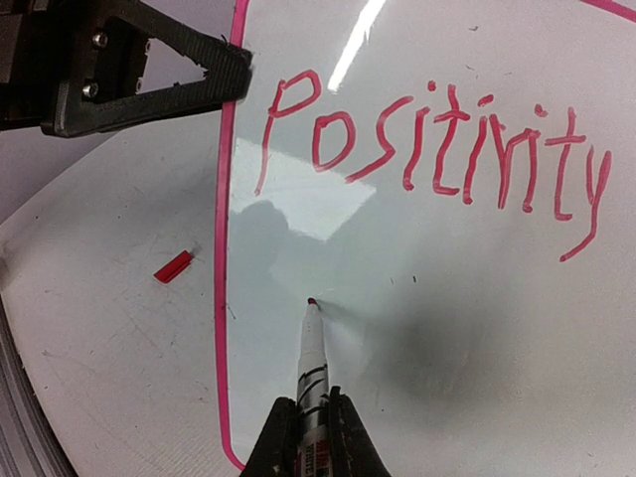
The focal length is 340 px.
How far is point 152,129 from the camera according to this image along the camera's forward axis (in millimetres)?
531

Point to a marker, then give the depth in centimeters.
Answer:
(312, 347), 11.2 centimeters

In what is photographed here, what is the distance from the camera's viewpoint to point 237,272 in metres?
0.15

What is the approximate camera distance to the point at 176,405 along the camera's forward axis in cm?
23.6

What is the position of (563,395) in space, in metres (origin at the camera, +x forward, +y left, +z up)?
(0.118, -0.118, -0.073)

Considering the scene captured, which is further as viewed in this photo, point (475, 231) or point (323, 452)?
point (475, 231)

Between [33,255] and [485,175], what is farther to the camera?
[33,255]

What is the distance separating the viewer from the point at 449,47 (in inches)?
4.12

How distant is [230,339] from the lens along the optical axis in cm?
15.4

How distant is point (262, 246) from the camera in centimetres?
14.0

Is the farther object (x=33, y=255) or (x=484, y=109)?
(x=33, y=255)

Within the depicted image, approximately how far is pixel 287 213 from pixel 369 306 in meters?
0.05

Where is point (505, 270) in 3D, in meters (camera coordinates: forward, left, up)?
(0.116, -0.074, -0.012)

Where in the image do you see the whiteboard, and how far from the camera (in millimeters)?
(446, 328), 127 millimeters

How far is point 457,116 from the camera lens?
0.360 ft

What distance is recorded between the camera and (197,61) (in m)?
0.12

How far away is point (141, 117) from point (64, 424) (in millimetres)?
285

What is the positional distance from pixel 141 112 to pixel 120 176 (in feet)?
1.31

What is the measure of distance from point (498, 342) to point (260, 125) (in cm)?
13.1
